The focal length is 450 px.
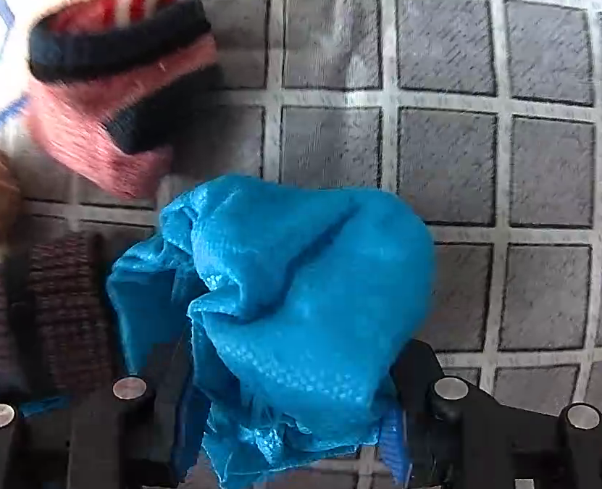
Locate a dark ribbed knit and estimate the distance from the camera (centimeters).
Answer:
(40, 317), 11.9 centimeters

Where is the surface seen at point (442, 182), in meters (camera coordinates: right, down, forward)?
(0.046, -0.019, 0.138)

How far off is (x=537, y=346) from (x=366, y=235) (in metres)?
0.10

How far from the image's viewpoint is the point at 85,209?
15.7 centimetres

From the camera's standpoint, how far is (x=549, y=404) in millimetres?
140

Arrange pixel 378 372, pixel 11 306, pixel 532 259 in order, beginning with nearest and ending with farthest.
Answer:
1. pixel 378 372
2. pixel 11 306
3. pixel 532 259

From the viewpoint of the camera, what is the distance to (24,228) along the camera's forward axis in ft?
0.53

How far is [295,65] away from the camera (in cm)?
14.1

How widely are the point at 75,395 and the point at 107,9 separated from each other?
0.399 ft

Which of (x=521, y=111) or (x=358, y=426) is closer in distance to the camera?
(x=358, y=426)

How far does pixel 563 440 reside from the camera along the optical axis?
2.57 inches

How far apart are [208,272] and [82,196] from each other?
0.10 meters

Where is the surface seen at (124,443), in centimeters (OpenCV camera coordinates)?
(-3.0, 3.6, 6.9)

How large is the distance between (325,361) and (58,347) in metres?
0.09

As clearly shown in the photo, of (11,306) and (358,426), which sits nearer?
(358,426)

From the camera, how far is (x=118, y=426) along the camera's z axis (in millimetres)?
70

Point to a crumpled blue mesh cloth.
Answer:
(287, 295)

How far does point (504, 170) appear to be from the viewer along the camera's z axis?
0.14m

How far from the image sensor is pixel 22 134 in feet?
0.52
